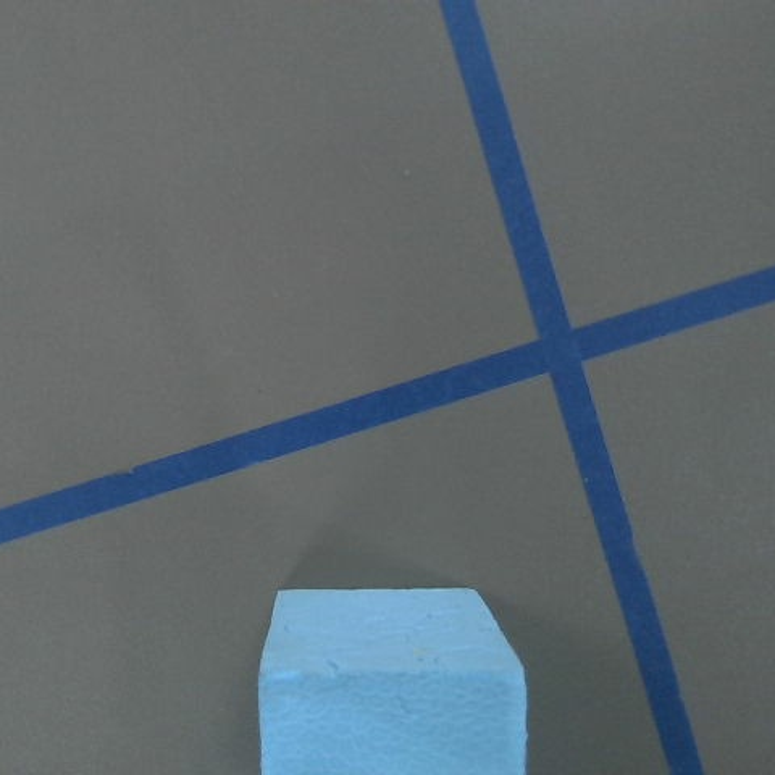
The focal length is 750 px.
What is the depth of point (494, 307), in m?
0.222
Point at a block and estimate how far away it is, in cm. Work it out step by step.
Pixel: (388, 682)
Opposite edges: (259, 682), (523, 682)
Apparent size = 523 - 259 = 264 px
Actual size: about 5.7 cm
Depth = focal length * actual size / apparent size = 750 * 5.7 / 264 = 16.2 cm
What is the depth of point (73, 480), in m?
0.221
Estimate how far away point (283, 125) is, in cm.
21.8
